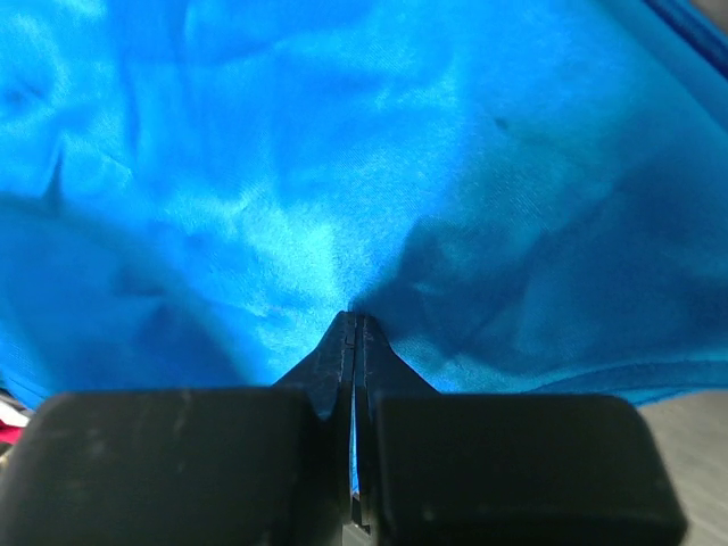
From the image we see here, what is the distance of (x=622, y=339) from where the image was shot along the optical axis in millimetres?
100

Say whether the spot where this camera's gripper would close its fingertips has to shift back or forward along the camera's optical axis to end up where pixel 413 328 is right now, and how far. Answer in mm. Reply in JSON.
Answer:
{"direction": "back", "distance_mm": 19}

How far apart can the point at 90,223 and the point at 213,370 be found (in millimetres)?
77

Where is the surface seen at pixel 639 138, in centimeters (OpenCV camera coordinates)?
(5.1, -2.5, 8.3)

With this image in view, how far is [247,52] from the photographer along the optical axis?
0.122 meters

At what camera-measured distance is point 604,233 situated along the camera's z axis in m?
0.094

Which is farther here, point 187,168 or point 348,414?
point 187,168

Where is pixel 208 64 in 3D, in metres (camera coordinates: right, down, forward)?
(-0.046, -0.061, 0.130)

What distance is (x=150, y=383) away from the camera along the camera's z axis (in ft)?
0.615

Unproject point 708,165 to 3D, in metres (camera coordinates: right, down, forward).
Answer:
(0.061, -0.019, 0.078)

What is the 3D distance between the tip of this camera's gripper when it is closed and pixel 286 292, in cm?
2.7

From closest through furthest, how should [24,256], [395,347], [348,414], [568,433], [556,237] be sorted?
[568,433], [348,414], [556,237], [395,347], [24,256]

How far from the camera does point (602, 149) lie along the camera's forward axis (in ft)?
0.285

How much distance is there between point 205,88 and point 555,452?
13.9cm

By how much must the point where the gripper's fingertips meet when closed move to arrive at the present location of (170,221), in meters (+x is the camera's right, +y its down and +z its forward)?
(-0.070, -0.037, 0.016)

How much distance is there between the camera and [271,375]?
17.5cm

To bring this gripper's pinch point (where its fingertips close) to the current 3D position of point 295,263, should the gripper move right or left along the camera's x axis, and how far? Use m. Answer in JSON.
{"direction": "left", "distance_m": 0.020}

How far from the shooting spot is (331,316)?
0.146 m

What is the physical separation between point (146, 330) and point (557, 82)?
0.173 metres

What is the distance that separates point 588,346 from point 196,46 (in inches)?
5.29

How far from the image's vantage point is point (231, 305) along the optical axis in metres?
0.170

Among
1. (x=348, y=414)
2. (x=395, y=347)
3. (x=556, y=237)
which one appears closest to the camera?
(x=348, y=414)

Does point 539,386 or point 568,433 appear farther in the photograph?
point 539,386

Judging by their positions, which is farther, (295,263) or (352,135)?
(295,263)

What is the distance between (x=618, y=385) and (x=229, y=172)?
127 millimetres

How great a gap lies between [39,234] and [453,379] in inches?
6.87

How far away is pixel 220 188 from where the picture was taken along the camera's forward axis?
0.150 m
